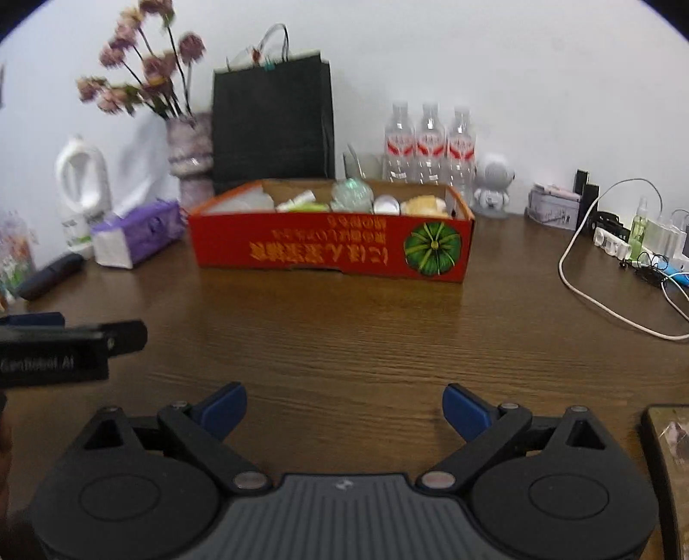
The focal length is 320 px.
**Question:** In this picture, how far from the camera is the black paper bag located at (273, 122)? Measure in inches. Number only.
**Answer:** 21.7

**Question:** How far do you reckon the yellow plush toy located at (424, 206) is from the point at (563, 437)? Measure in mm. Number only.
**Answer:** 345

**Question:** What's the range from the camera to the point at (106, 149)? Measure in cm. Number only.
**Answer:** 74.5

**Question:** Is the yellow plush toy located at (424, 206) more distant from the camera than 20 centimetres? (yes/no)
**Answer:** yes

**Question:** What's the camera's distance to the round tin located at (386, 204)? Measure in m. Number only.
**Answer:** 0.499

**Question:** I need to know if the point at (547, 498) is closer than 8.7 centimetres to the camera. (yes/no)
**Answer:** yes

